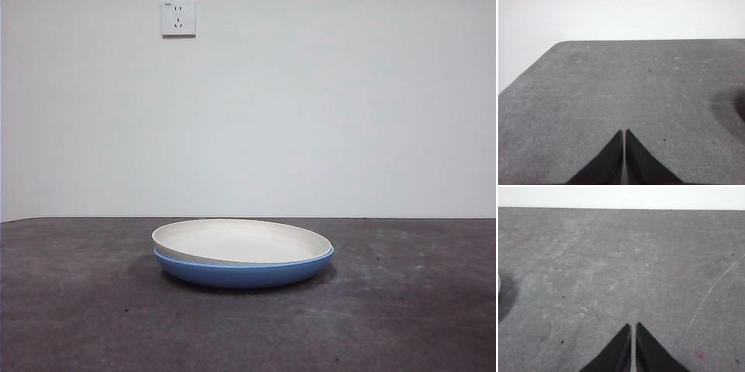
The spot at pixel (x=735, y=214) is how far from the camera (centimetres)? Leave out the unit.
62.5
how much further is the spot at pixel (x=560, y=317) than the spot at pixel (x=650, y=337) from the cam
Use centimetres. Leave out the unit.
20.3
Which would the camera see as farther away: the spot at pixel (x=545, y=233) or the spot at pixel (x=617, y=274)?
spot at pixel (x=545, y=233)
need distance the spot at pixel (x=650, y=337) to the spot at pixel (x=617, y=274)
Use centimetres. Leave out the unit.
29.0
